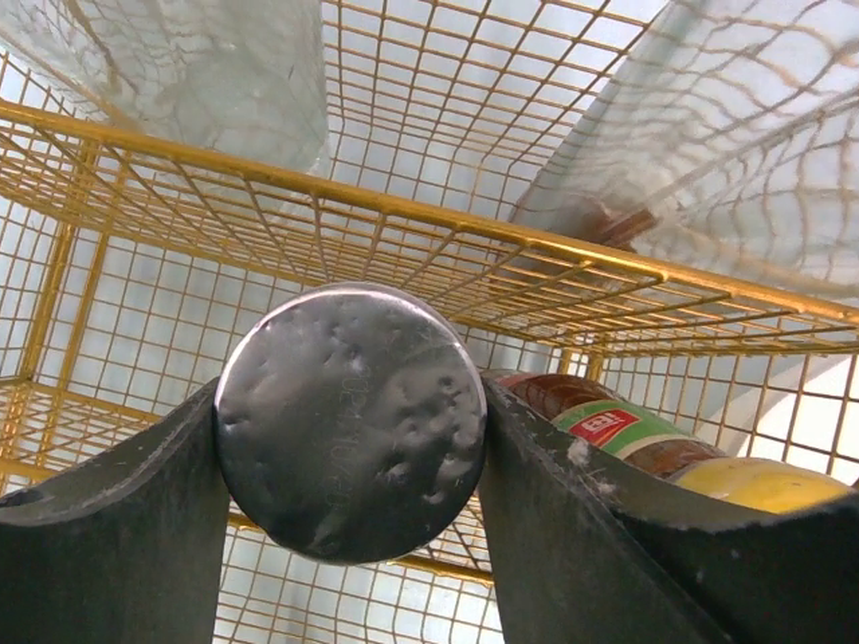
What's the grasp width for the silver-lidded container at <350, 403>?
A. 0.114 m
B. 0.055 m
B
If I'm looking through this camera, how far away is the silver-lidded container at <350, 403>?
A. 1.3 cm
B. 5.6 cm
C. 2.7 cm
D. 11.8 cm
D
